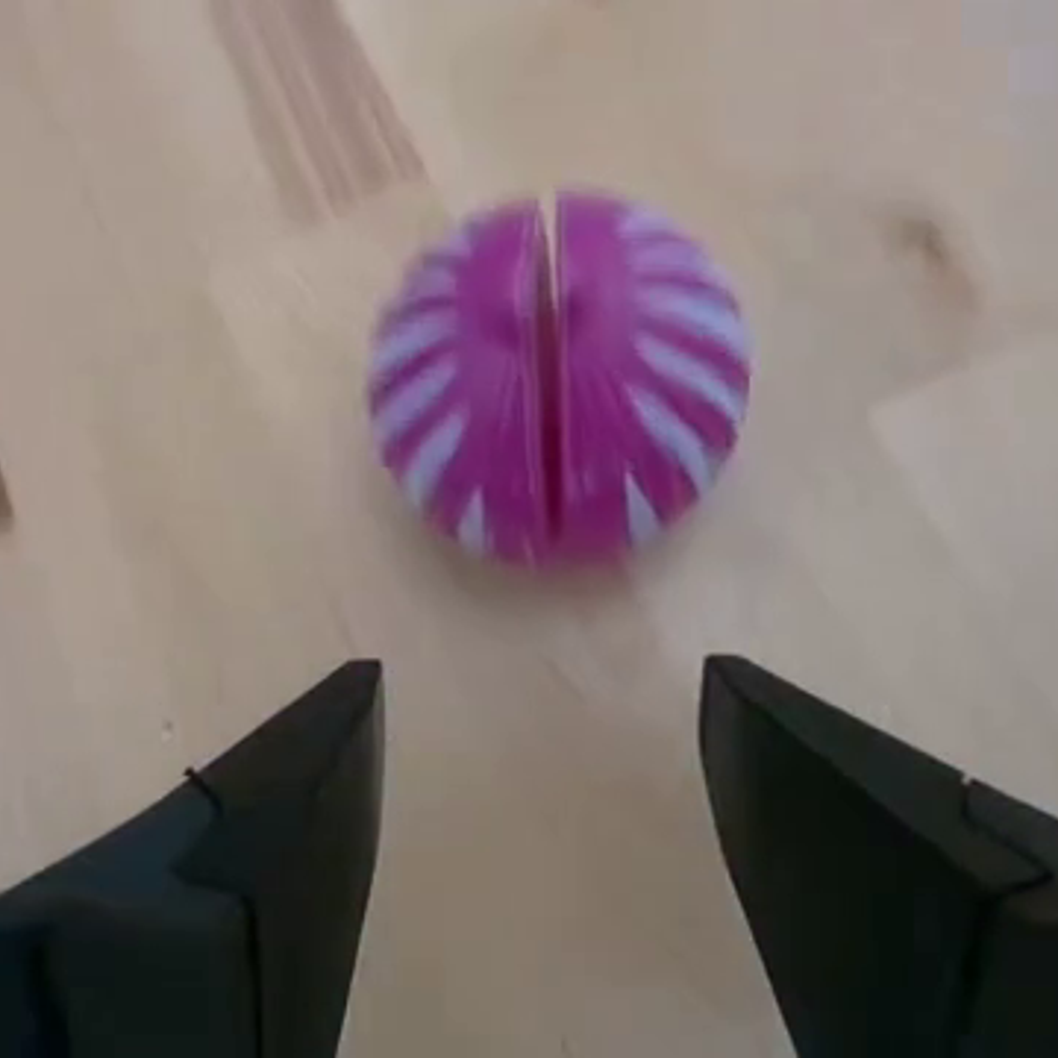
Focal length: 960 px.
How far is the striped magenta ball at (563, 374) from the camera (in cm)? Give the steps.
True size ≈ 5.3 cm
Endpoints: (403, 492), (712, 267)
Size in pixels = sqrt((712 - 403)^2 + (492 - 267)^2) = 382 px
Depth = focal length * true size / size in pixels = 960 * 5.3 / 382 = 13.3 cm
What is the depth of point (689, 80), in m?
0.18
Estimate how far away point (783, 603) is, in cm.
15.3
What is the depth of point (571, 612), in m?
0.16
